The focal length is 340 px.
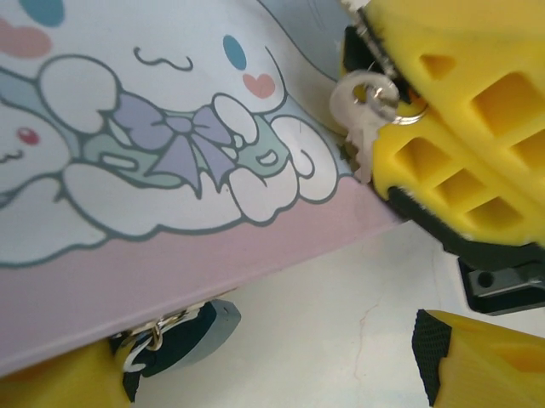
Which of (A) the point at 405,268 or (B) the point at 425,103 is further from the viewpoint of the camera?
(A) the point at 405,268

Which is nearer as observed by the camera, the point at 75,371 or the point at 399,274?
the point at 75,371

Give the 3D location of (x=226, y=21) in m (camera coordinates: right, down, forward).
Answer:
(-0.010, -0.039, 0.072)

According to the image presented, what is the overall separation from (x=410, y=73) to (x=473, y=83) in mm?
11

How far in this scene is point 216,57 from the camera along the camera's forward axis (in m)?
0.066

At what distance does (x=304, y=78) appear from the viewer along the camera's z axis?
0.084 meters

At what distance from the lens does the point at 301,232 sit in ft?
0.213

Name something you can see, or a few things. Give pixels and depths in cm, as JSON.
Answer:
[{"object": "worktop", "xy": [341, 322], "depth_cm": 17.9}]

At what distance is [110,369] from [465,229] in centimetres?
9.1

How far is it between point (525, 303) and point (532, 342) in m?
0.049

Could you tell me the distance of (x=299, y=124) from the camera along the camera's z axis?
0.076 m

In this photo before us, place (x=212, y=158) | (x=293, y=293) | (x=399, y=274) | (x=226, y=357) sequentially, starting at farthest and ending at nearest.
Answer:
(x=399, y=274) > (x=293, y=293) > (x=226, y=357) > (x=212, y=158)

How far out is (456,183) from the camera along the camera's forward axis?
79 mm

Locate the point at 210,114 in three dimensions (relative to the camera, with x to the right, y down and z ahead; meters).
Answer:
(-0.011, -0.016, 0.060)

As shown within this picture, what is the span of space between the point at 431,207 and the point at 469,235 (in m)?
0.012

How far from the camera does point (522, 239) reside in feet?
0.255

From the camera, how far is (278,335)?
148 mm

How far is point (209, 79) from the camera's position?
62mm
